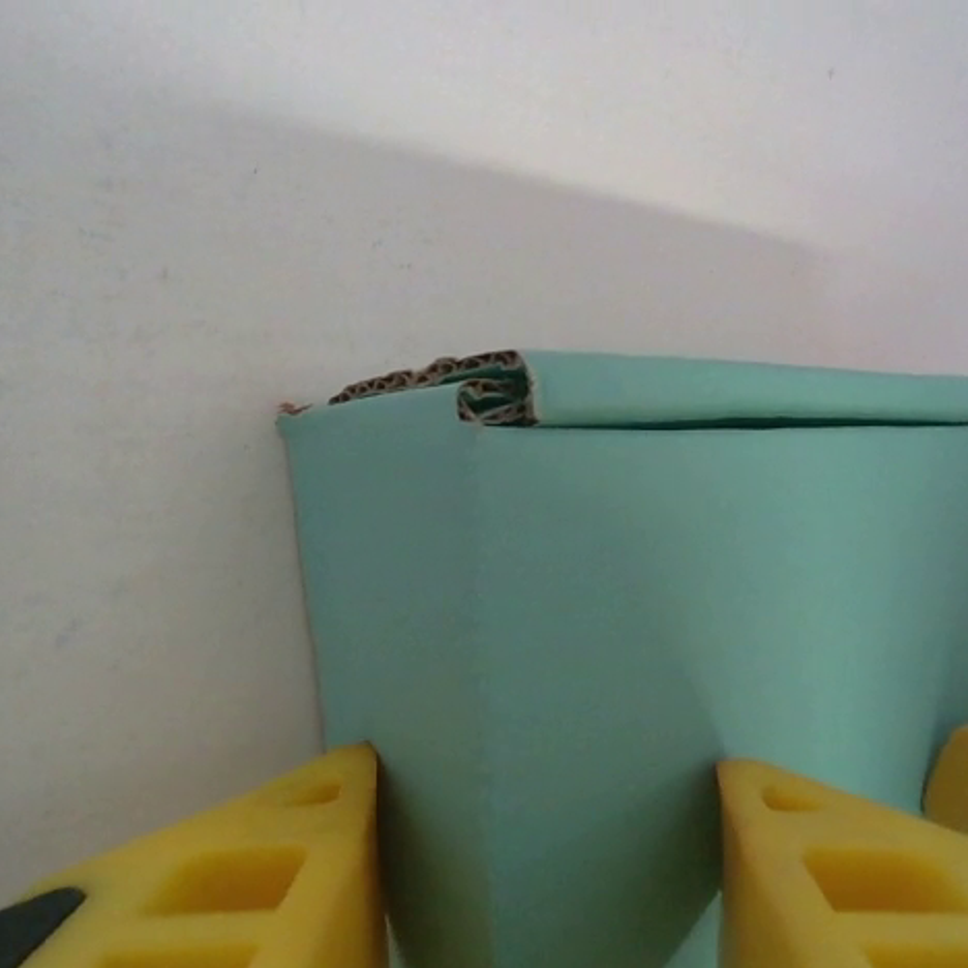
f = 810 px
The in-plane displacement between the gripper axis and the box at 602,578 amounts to 0.1 inches to the right and 1.2 inches up.
